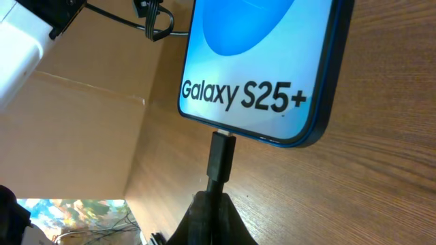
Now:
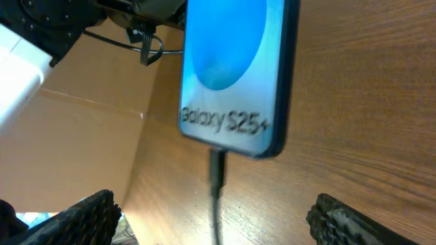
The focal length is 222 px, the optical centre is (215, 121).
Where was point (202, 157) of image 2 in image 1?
[207, 144]
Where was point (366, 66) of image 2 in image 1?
[392, 47]
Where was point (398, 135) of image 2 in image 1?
[427, 122]
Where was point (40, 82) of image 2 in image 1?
[39, 56]
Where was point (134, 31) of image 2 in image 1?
[143, 3]
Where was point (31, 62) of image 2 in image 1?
[28, 32]
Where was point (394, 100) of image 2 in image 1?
[425, 84]
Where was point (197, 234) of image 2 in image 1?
hidden
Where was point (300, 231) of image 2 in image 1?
[313, 221]
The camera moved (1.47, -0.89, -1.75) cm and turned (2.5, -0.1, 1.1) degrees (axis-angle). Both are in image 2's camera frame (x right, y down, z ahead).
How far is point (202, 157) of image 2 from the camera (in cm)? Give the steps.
Same point in image 1: (207, 144)
Lens distortion: small
Corrected for the turn = (207, 144) rotated by (-2.5, 0.1, -1.1) degrees = (208, 154)
Disparity in x = 208 - 202 = 6 px, too small to triangulate
Depth ≈ 50.7 cm
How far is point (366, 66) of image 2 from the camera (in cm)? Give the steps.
Same point in image 1: (392, 47)
Lens distortion: small
Corrected for the turn = (392, 47) rotated by (-2.5, 0.1, -1.1) degrees = (389, 54)
Disparity in x = 389 - 366 = 23 px
Pixels from centre = 389 - 215 = 174 px
Depth = (focal length · move right - pixels from centre · move ahead) / disparity = (222 · 1.47 - 174 · (-1.75)) / 23 = (326.34 - (-304.5)) / 23 = 630.84 / 23 = 27.4 cm
